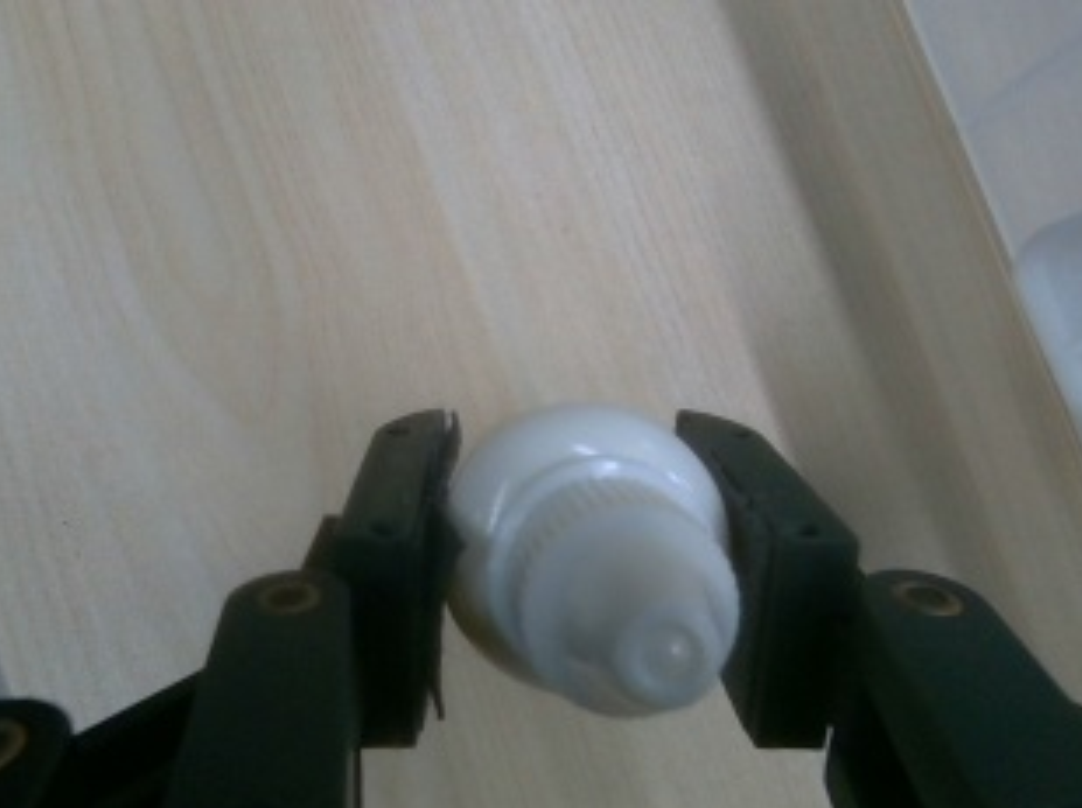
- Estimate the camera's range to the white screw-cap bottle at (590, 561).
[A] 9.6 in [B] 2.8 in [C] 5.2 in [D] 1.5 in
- B
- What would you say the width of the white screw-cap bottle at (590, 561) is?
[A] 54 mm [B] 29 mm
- B
